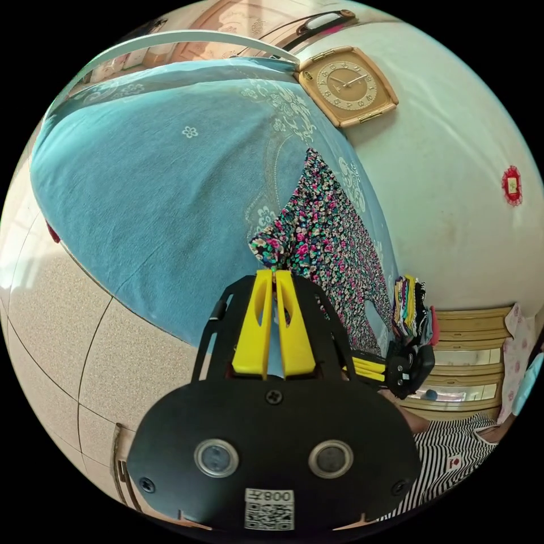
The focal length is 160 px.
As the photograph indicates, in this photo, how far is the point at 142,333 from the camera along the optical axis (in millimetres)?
655

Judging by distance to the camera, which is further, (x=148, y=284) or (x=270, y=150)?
(x=270, y=150)

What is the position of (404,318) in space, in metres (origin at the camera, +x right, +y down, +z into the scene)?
(1.096, 0.346, 1.048)

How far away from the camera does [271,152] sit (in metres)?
0.314

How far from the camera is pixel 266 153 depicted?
0.996 feet

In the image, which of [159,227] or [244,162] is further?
[244,162]

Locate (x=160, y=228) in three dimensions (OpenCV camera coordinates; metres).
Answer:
(-0.147, -0.062, 0.169)

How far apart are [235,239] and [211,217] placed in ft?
0.169

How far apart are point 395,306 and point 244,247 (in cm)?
149.6

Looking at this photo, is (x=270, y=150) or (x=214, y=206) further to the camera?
(x=270, y=150)

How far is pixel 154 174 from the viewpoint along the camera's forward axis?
0.156 metres

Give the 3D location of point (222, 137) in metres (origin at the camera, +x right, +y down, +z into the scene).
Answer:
(-0.099, -0.266, 0.227)

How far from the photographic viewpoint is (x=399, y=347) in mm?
1130

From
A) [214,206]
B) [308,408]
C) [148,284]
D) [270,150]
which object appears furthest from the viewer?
[270,150]

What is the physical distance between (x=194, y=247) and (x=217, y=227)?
48 mm

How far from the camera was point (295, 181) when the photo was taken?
1.209ft

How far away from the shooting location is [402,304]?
1.111 meters

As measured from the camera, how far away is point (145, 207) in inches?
6.05

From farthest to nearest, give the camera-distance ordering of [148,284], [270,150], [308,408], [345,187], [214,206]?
[345,187], [270,150], [214,206], [148,284], [308,408]

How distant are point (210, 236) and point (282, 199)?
0.195m

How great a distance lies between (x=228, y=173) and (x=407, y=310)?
5.007 ft

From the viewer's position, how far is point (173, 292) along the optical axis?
183 mm

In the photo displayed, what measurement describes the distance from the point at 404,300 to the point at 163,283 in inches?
62.46
